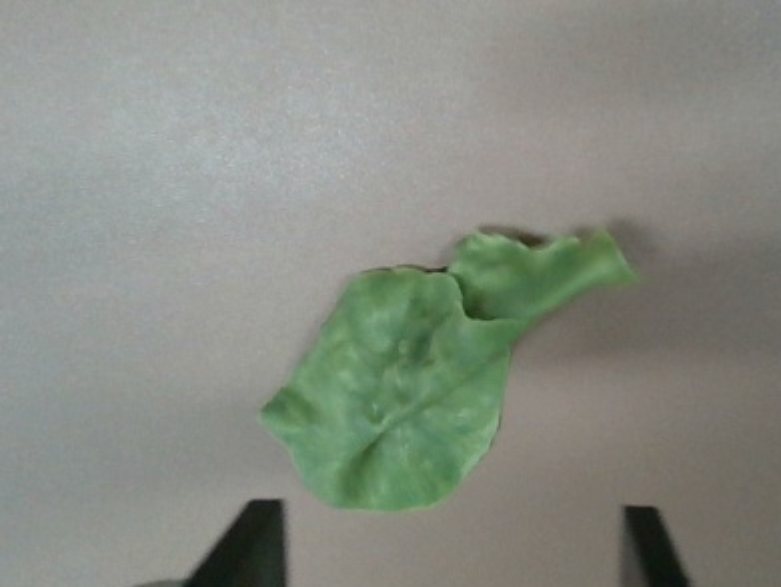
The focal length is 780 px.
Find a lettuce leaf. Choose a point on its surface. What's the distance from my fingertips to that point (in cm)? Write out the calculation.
Where the fingertips would meet: pixel (454, 560), depth ≈ 16.4 cm
Lettuce leaf: pixel (423, 389), depth ≈ 27.6 cm
Forward = object depth - fingertip depth = 27.6 - 16.4 = 11.2 cm
Right of the fingertips ≈ -1.8 cm
Down from the fingertips ≈ -1.9 cm
Total distance = √(forward² + right² + down²) = √(11.2² + (-1.8)² + (-1.9)²) = 11.5 cm
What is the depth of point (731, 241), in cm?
26.6
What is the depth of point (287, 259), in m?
0.272
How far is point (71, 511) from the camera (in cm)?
29.7
